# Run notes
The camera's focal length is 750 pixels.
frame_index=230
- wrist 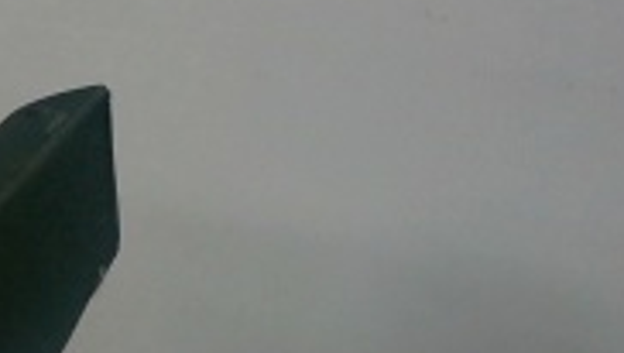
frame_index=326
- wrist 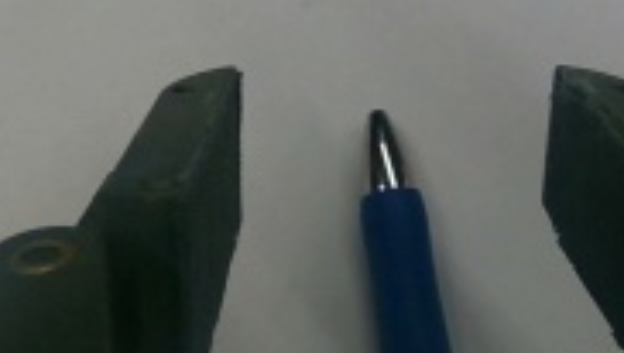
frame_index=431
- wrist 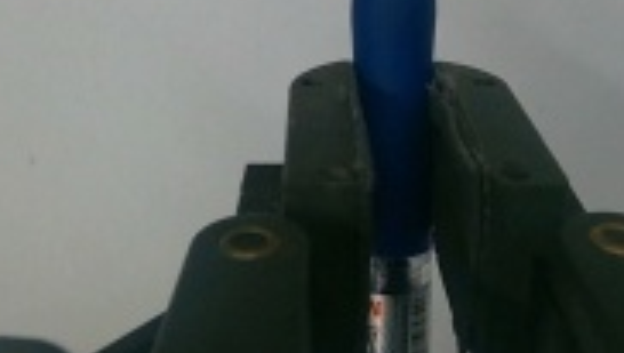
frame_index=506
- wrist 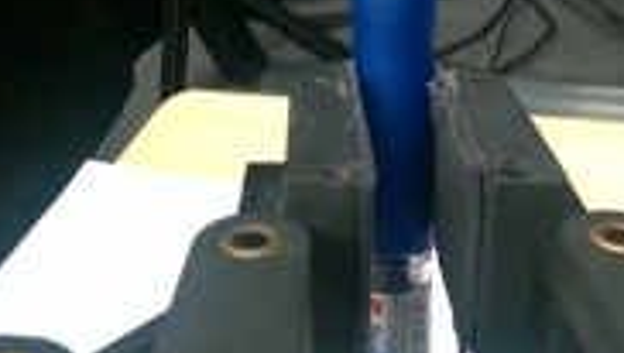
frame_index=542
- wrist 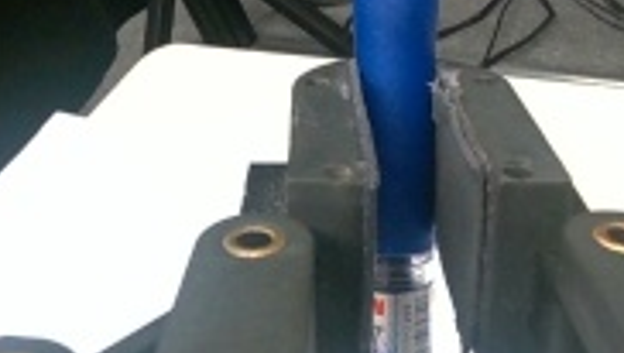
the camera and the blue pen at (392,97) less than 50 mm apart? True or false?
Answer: False.
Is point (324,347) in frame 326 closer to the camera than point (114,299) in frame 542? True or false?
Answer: True.
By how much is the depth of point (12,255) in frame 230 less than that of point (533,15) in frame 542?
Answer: 1287 mm.
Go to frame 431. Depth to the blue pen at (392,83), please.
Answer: Approx. 93 mm.
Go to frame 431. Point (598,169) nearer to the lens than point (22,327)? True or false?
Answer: True.
